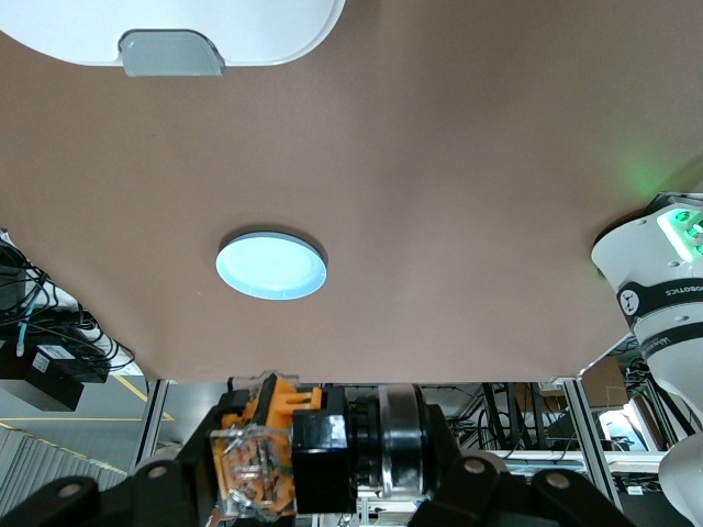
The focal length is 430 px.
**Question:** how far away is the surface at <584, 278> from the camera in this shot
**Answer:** 78.0 cm

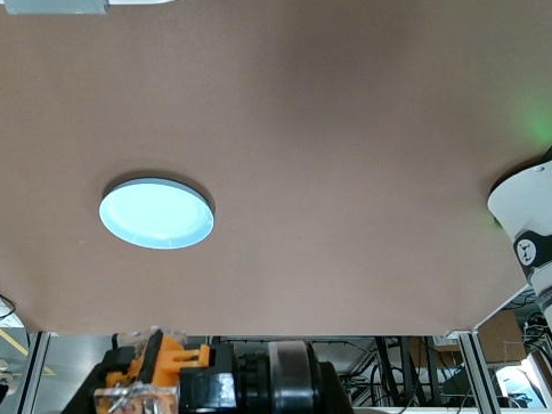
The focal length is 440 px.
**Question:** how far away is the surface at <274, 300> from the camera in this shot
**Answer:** 102.5 cm

